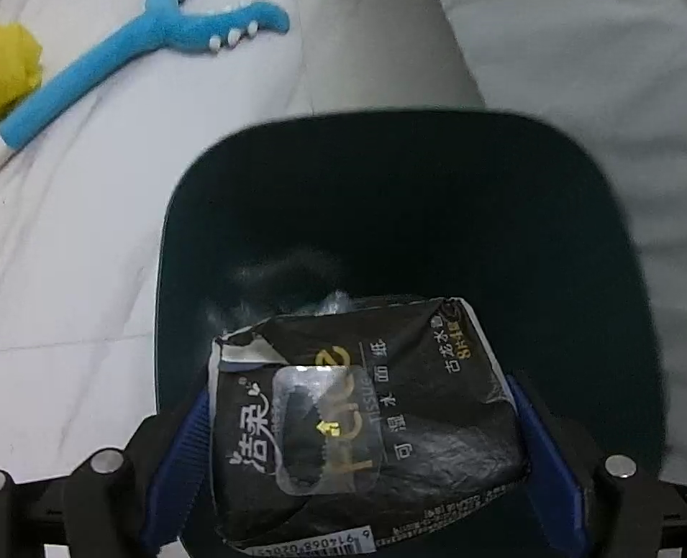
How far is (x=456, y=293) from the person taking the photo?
41.3cm

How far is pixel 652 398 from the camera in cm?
16.9

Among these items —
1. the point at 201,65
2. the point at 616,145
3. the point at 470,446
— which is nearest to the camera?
the point at 470,446

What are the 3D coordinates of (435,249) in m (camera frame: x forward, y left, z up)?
(0.367, -0.077, 0.025)

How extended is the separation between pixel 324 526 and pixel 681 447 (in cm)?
16.9

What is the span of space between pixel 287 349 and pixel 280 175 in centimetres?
14.8

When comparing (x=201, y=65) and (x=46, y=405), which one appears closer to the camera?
(x=46, y=405)

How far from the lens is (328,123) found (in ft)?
0.668

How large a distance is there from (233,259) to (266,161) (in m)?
0.071

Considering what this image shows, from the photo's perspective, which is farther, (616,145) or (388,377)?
(616,145)

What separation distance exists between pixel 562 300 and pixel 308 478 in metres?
0.225

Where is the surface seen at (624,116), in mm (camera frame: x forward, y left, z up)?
(176, -138, 79)

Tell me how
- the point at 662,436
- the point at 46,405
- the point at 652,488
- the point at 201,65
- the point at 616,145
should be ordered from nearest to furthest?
the point at 652,488 < the point at 662,436 < the point at 616,145 < the point at 46,405 < the point at 201,65

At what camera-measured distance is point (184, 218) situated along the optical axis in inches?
7.54

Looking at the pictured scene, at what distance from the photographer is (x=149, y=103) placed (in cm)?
53.9

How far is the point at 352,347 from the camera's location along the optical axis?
10.4cm

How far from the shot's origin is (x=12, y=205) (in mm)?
490

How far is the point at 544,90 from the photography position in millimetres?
236

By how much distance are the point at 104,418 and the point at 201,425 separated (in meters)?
0.418

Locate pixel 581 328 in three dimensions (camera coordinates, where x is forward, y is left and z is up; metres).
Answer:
(0.236, -0.141, -0.031)

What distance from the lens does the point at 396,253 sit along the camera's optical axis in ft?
1.243

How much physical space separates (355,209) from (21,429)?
1.556 ft

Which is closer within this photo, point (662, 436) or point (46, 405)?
point (662, 436)
